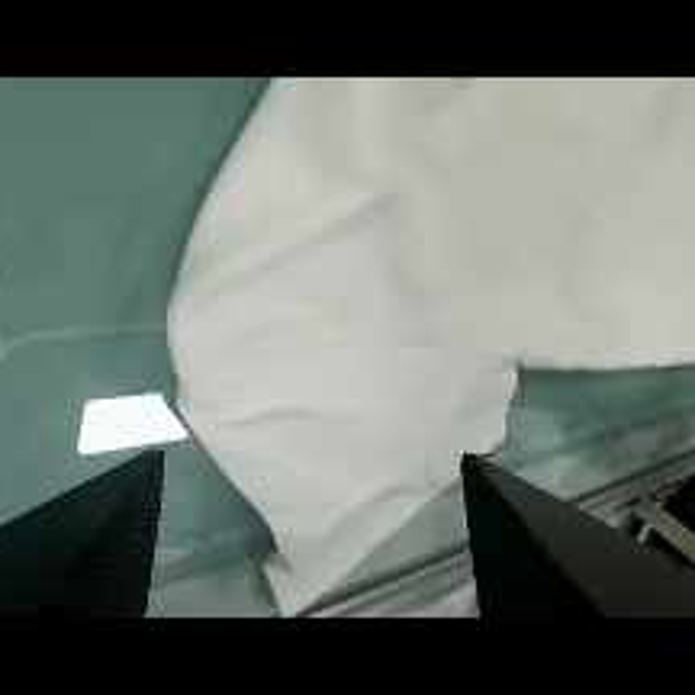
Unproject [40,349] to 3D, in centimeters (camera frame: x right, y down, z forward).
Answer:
(-10.2, 0.1, 25.3)

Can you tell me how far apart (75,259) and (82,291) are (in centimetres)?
1.2

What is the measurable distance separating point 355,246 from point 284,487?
4.51 inches

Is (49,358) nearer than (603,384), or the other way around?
(49,358)

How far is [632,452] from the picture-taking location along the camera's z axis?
2.007 ft

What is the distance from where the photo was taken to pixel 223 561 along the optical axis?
0.350 m

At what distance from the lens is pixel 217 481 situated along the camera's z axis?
327 millimetres

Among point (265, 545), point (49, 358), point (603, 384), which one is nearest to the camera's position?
point (49, 358)

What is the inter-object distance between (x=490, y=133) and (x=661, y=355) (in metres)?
0.281

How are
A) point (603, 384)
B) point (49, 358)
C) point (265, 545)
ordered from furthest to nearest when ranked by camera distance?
point (603, 384) → point (265, 545) → point (49, 358)

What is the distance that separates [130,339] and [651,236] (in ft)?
1.149

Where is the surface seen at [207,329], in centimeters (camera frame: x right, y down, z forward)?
(-5.2, -0.7, 28.7)

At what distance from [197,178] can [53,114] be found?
0.174 ft

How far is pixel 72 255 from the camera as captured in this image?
9.74 inches

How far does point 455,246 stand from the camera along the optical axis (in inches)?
14.38

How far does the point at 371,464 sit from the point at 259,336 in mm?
114

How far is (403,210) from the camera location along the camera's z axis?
333mm

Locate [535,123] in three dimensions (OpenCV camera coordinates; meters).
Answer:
(0.089, -0.106, 0.371)

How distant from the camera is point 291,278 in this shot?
30.5 cm

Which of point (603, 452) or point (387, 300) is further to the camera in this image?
point (603, 452)

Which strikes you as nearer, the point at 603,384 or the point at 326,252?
the point at 326,252

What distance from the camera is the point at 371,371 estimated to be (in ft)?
1.175

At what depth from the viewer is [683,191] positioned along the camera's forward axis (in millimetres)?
495
